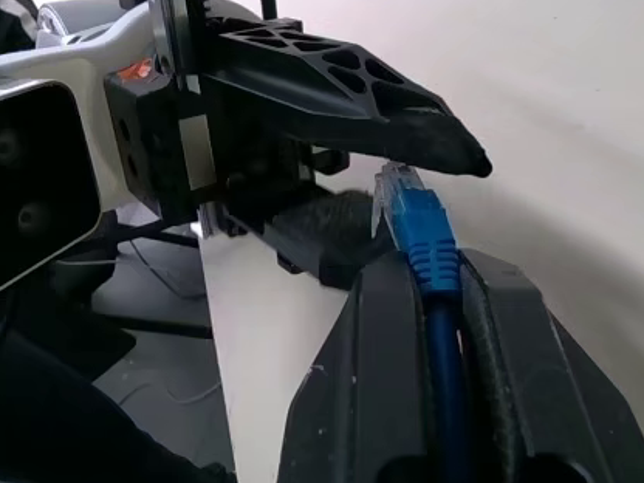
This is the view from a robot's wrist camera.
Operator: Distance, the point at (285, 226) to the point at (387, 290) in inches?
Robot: 3.2 inches.
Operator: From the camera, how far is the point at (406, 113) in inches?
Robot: 4.4 inches.
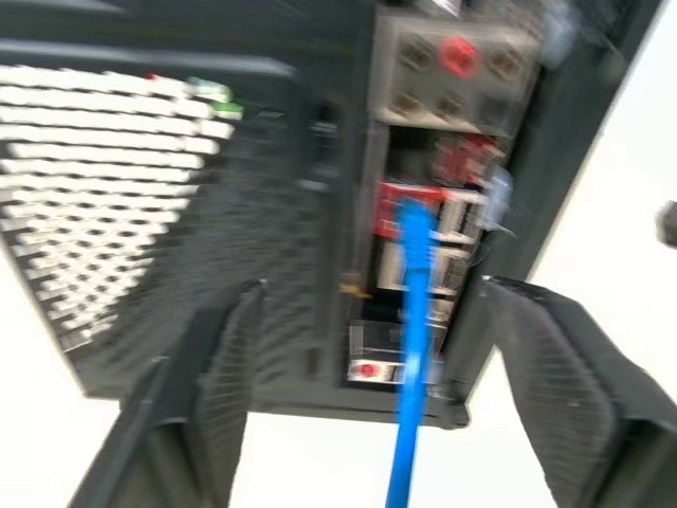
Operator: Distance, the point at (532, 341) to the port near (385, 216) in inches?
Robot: 2.7 inches.
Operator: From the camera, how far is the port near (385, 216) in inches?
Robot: 5.4 inches.
